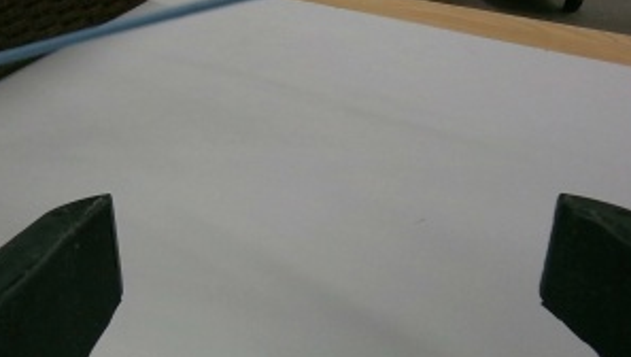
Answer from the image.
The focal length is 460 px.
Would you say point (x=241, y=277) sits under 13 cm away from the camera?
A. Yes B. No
B
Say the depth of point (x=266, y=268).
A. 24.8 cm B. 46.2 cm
A
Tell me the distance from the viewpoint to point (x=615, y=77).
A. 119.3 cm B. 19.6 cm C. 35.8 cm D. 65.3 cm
C
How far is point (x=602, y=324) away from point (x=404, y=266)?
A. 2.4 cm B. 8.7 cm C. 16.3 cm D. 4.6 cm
C
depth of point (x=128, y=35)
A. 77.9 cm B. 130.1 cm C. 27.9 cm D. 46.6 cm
D
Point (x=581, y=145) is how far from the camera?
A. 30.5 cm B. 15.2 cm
A
